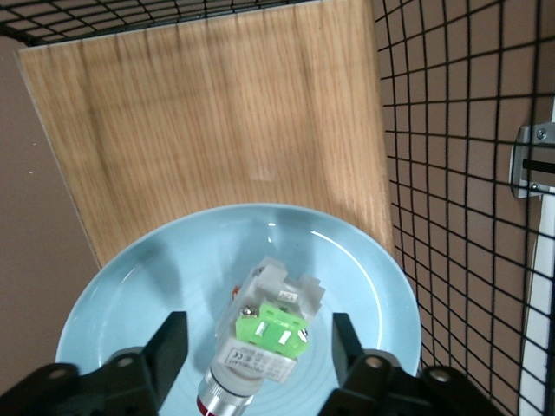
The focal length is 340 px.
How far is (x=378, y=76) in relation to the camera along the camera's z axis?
161mm

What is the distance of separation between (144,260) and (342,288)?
0.102 metres

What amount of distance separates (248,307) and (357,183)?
8.1 cm

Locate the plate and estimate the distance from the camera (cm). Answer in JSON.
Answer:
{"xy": [129, 294], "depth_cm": 16.2}

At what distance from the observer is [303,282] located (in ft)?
0.535

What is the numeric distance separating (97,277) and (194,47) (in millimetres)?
107

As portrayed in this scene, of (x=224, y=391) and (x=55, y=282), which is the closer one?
(x=224, y=391)

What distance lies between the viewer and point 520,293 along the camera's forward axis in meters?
0.429

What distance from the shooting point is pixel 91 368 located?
0.535ft

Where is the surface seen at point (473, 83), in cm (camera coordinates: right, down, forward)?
(19.7, -13.0, 33.8)

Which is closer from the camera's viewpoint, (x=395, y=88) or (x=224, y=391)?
(x=224, y=391)

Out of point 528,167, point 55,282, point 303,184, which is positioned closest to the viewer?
point 303,184

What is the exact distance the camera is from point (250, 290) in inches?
5.93

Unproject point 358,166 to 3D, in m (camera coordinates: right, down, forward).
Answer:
(0.039, -0.023, 0.169)

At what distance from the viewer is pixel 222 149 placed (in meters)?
0.155

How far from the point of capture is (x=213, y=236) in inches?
6.23

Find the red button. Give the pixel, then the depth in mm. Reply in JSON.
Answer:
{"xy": [264, 334], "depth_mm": 145}

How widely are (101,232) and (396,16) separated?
30.8cm

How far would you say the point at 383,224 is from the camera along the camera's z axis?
0.180 m
